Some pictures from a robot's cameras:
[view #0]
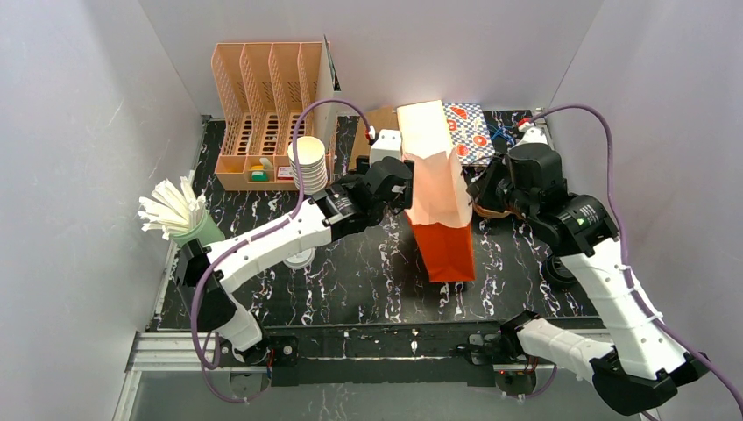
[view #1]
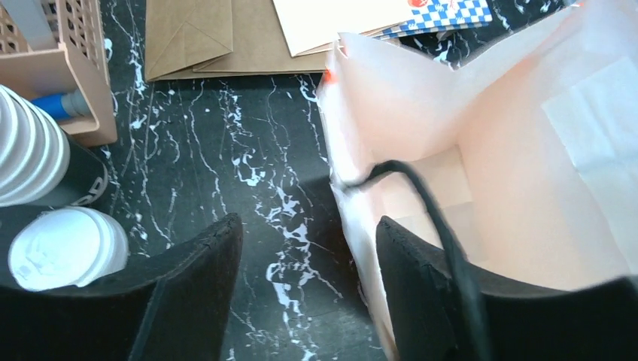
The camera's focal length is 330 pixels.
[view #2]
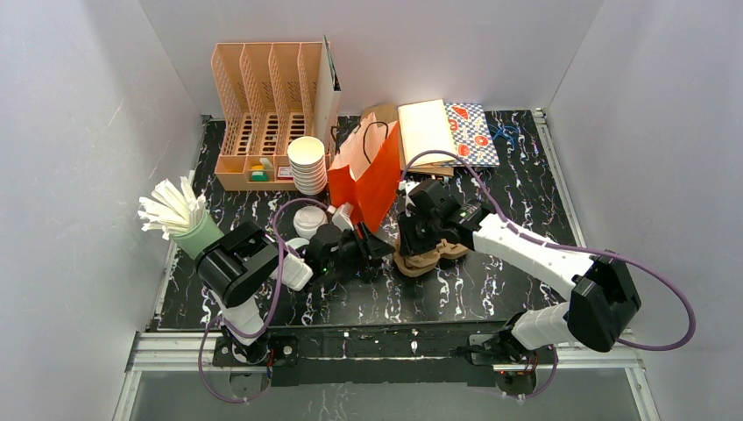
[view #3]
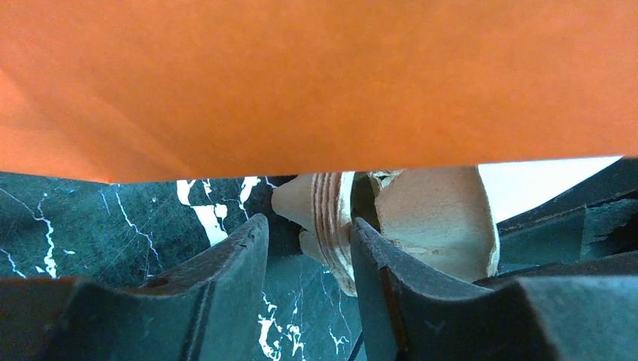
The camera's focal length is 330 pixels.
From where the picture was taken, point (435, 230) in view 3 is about 0.138 m away.
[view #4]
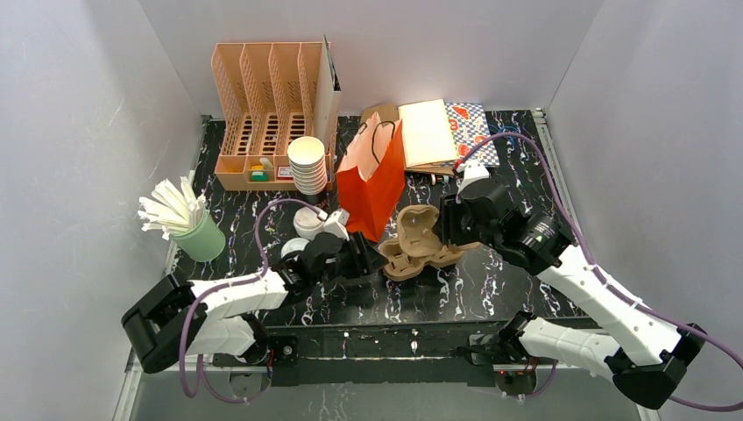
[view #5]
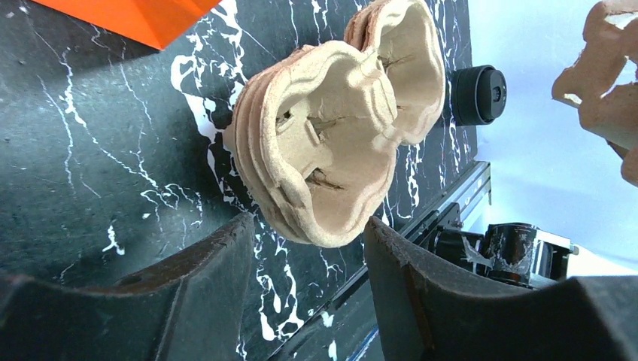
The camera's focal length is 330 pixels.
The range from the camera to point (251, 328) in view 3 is 0.116 m.
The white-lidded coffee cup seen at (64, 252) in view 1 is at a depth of 0.308 m.
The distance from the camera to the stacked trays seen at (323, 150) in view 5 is 0.233 m.
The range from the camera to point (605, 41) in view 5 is 0.177 m.
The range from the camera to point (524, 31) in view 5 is 0.535 m.
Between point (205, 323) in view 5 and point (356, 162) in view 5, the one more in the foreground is point (205, 323) in view 5.
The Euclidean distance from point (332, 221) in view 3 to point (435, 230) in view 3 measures 0.044 m.
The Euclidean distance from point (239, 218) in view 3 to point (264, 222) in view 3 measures 0.028 m.
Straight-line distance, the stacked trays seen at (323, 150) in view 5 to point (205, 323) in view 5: 0.162 m.
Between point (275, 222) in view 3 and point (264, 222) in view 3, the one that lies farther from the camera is point (275, 222) in view 3.
